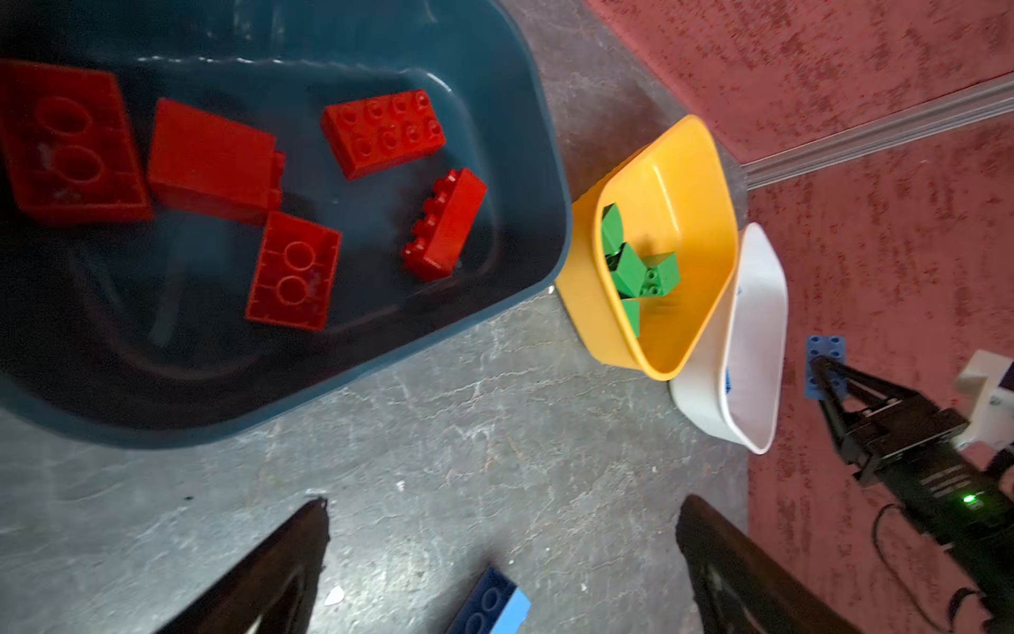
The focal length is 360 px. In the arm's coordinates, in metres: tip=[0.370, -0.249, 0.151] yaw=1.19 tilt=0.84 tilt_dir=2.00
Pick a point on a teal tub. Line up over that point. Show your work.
Teal tub: at (494, 110)
Going straight down, the gripper lands at: (348, 432)
Offset right in the image ≈ 0.075 m
Offset up in the image ≈ 0.195 m
Image right, in the arm's axes = (cos(yaw), sin(yaw)) = (cos(1.19), sin(1.19)) = (0.372, 0.928)
Image up, in the arm's axes = (-sin(yaw), cos(yaw)) = (-0.928, 0.372)
Move = offset right × image right + offset up × image up = 0.075 × (0.372, 0.928) + 0.195 × (-0.928, 0.372) = (-0.153, 0.142) m
New position = tip + move = (0.370, -0.249) + (-0.153, 0.142) = (0.217, -0.107) m
Length of the move = √((-0.153)² + 0.142²) = 0.209 m
Lined up before moving (within 0.02 m)? 0.209 ≥ 0.02, so no
